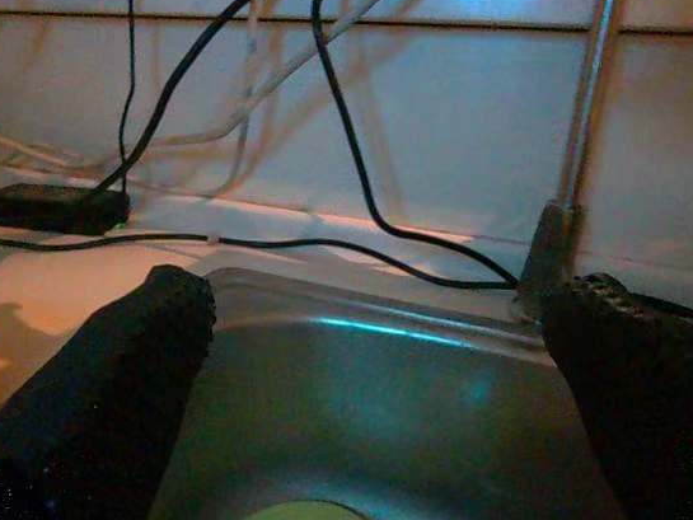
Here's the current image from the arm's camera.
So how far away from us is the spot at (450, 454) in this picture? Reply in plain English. Estimated at 0.364 m.
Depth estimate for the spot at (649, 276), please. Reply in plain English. I'd estimate 0.373 m.
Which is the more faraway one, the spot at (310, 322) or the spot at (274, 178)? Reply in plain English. The more distant is the spot at (274, 178).
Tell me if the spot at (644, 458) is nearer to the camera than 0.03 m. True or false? false
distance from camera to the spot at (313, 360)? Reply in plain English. Approximately 0.375 m.
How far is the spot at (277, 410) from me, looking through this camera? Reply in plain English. 0.381 m.
